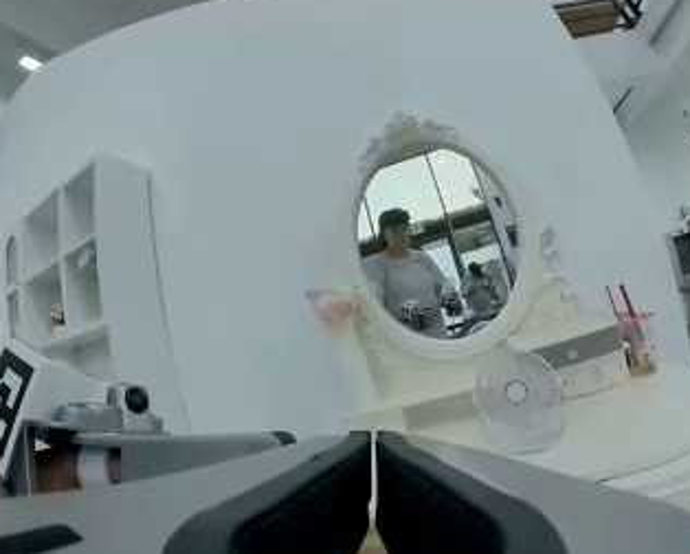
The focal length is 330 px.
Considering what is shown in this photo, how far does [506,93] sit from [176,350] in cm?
142.1

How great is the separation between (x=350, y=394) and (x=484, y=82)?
3.242 feet

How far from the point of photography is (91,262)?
3.500 feet

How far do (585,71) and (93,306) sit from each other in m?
1.889

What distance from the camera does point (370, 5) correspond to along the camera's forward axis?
1029 millimetres

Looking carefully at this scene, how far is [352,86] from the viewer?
1.015 metres

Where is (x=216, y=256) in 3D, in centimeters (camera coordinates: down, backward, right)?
(-7.2, -113.8, -45.4)

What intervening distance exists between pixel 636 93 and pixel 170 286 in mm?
4165

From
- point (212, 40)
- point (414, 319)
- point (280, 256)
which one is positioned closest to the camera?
point (414, 319)

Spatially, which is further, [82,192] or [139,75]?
[139,75]

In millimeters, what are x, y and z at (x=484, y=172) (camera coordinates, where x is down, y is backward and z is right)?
(-300, -873, 396)

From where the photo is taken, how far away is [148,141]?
1.300m

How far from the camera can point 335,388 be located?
85.9cm

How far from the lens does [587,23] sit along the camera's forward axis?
221.9cm

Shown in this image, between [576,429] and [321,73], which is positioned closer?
[576,429]

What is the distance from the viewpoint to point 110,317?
3.260ft

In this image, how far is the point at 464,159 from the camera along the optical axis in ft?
2.929

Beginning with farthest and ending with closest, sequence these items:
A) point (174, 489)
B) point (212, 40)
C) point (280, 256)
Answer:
point (212, 40), point (280, 256), point (174, 489)

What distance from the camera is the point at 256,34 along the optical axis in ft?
3.879

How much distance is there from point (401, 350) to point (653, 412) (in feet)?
2.000

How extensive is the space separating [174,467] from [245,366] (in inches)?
39.74

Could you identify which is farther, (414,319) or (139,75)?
(139,75)

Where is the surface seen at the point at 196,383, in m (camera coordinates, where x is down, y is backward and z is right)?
(0.387, -1.139, -0.542)
